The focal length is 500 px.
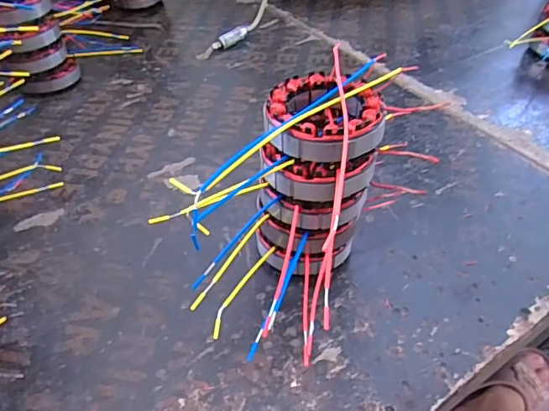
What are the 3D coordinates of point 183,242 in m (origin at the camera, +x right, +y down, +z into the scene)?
(-0.086, 0.035, 0.475)

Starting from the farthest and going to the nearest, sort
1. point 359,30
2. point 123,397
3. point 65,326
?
point 359,30 > point 65,326 > point 123,397

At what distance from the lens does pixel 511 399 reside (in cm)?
67.5

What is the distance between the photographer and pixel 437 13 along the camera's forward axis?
2.851 feet

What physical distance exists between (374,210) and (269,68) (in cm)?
31.5

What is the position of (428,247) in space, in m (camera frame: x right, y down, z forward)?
(0.145, 0.040, 0.471)

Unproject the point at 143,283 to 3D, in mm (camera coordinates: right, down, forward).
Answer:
(-115, 69, 440)

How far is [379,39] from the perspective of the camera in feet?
2.56

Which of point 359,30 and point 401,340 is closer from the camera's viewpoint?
point 401,340

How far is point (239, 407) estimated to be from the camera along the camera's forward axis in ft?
1.18

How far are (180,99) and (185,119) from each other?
0.160 ft

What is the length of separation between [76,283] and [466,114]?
48.7 centimetres

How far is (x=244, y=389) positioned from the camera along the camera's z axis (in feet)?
1.21

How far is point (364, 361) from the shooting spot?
1.267 feet

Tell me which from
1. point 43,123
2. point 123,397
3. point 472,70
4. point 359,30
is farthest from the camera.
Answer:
point 359,30

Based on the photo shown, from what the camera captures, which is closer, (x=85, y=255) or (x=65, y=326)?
(x=65, y=326)

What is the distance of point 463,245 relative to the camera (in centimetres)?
47.2

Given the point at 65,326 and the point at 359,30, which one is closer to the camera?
the point at 65,326

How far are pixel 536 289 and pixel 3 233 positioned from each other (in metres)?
0.49

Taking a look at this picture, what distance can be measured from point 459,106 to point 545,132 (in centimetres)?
10.4

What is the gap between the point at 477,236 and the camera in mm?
479

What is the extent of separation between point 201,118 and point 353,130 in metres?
0.33

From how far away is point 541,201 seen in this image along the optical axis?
513 mm
